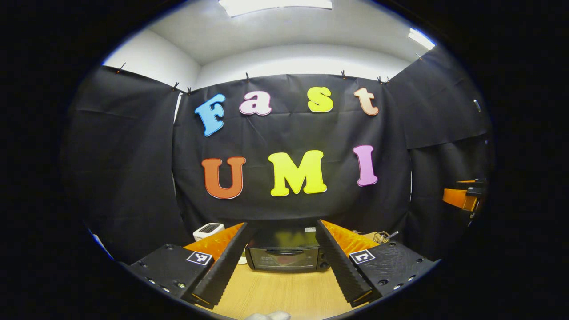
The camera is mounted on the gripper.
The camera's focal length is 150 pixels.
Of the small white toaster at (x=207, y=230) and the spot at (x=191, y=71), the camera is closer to the small white toaster at (x=207, y=230).
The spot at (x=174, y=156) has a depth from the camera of 77 cm.
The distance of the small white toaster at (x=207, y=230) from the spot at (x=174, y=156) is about 61 cm.
